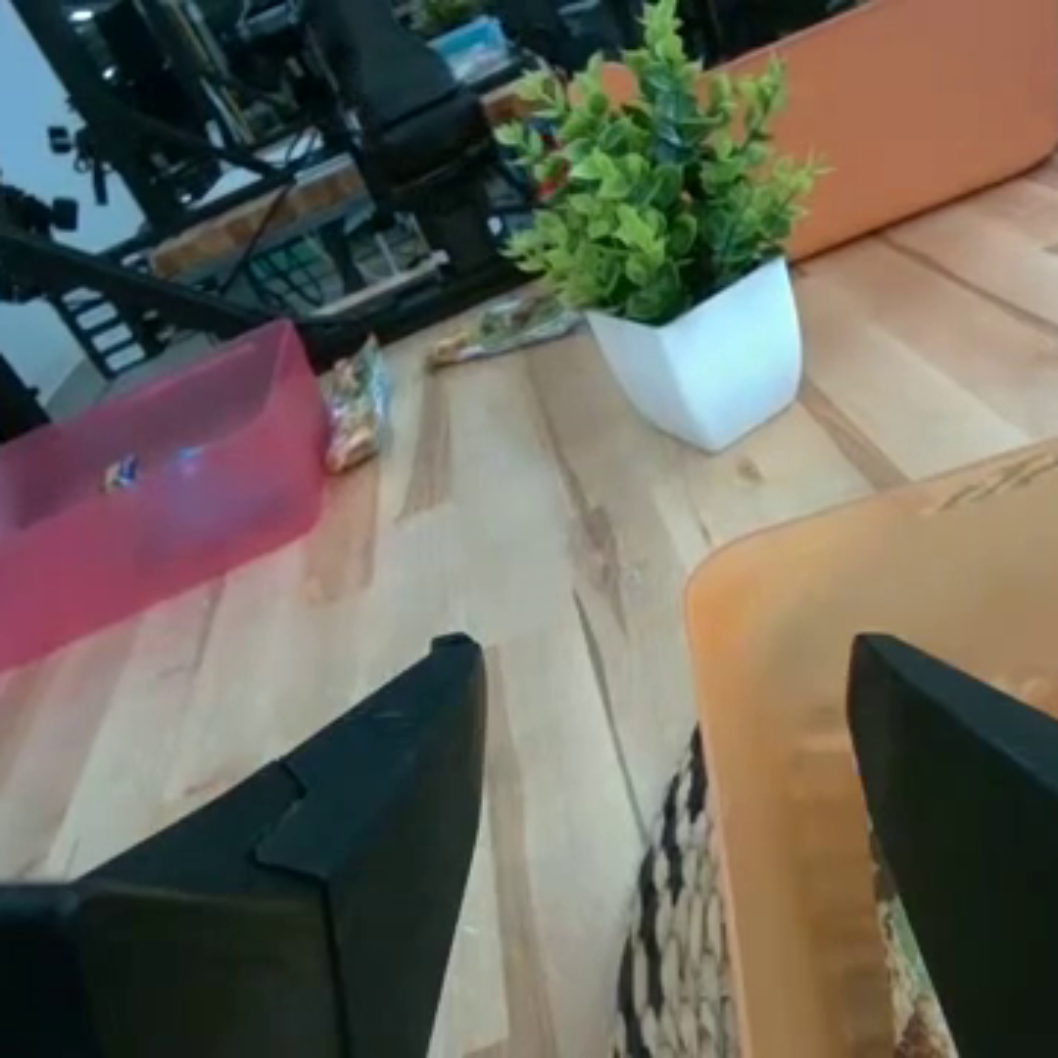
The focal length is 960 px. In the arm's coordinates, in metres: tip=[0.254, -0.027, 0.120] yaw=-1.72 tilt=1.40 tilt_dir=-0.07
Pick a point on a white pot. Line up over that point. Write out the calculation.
White pot: pixel (703, 357)
Where the gripper would land: below the image
Gap right in the image: about 0.000 m
Gap up in the image: about 0.276 m
Image right, in the arm's axes = (cos(yaw), sin(yaw)) = (cos(-1.72), sin(-1.72)) = (-0.149, -0.989)
Image up, in the arm's axes = (-sin(yaw), cos(yaw)) = (0.989, -0.149)
Move = gap right * image right + gap up * image up = 0.000 * (-0.149, -0.989) + 0.276 * (0.989, -0.149) = (0.273, -0.041) m
Goal = tip + move = (0.254, -0.027) + (0.273, -0.041) = (0.527, -0.068) m
Distance to move = sqrt(0.273^2 + (-0.041)^2) = 0.276 m
Lined up already (within 0.02 m)? 0.276 >= 0.02, so no
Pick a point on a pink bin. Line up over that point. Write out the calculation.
Pink bin: pixel (104, 515)
Where the gripper would land: below the image
Gap right in the image: about -0.303 m
Gap up in the image: about 0.319 m
Image right, in the arm's axes = (cos(yaw), sin(yaw)) = (cos(-1.72), sin(-1.72)) = (-0.149, -0.989)
Image up, in the arm's axes = (-sin(yaw), cos(yaw)) = (0.989, -0.149)
Move = gap right * image right + gap up * image up = -0.303 * (-0.149, -0.989) + 0.319 * (0.989, -0.149) = (0.361, 0.252) m
Goal = tip + move = (0.254, -0.027) + (0.361, 0.252) = (0.615, 0.225) m
Distance to move = sqrt(0.361^2 + 0.252^2) = 0.440 m
Lined up already (within 0.02 m)? 0.440 >= 0.02, so no
